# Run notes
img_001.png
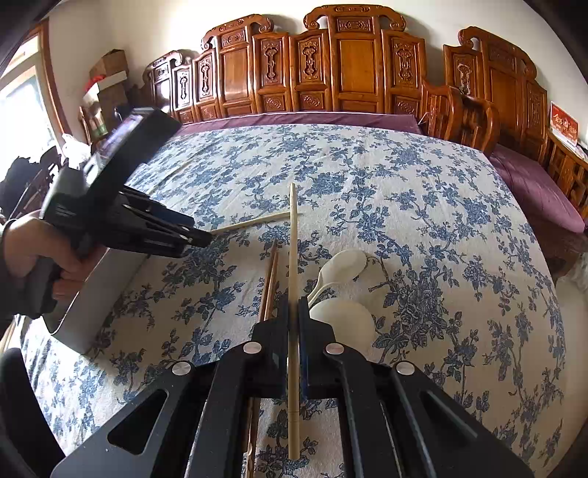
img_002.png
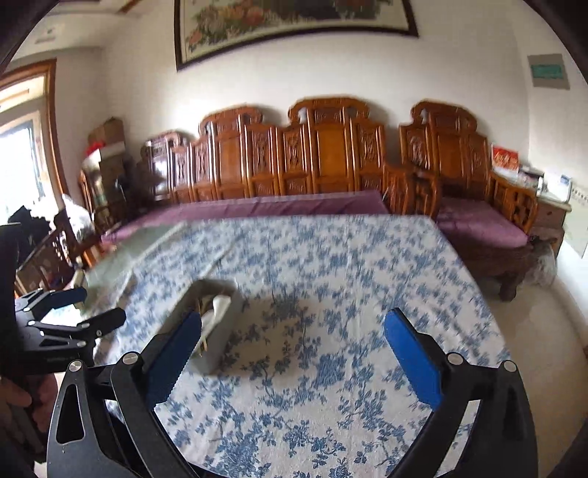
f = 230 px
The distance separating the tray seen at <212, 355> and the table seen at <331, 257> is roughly 386 millimeters.
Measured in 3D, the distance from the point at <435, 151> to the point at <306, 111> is 876 millimeters.
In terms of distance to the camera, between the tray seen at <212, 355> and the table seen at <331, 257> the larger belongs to the table.
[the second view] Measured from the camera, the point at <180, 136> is 1512 millimeters away.
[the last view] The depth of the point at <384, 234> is 675 millimeters.
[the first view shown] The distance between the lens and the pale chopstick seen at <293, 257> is 155 millimeters.
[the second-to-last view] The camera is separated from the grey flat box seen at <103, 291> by 194 millimeters.
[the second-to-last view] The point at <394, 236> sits 233 millimeters from the camera.
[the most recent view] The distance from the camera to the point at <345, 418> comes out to 246 millimeters.
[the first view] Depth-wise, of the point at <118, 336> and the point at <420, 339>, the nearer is the point at <420, 339>.
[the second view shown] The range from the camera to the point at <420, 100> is 1081 millimeters.
